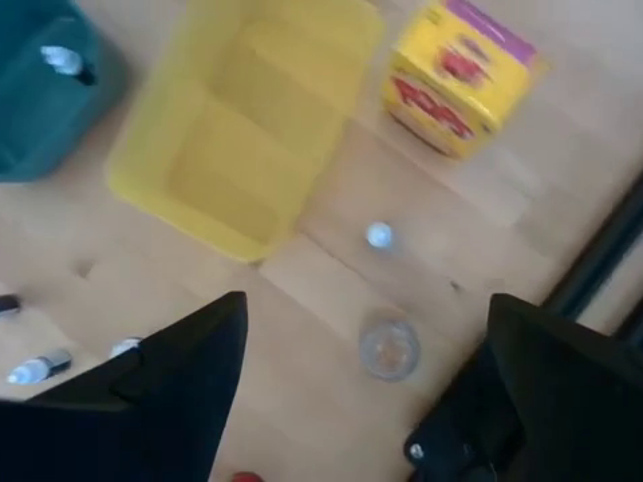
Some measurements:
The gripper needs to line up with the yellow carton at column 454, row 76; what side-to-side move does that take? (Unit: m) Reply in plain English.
The off-center distance of the yellow carton at column 454, row 76 from the gripper centerline is 0.050 metres right.
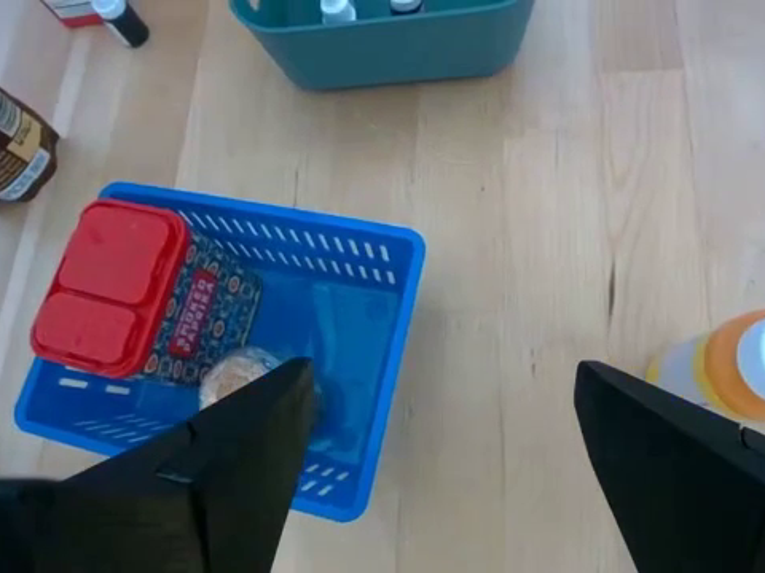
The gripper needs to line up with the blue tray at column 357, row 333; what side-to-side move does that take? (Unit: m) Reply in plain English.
The off-center distance of the blue tray at column 357, row 333 from the gripper centerline is 0.029 metres left.
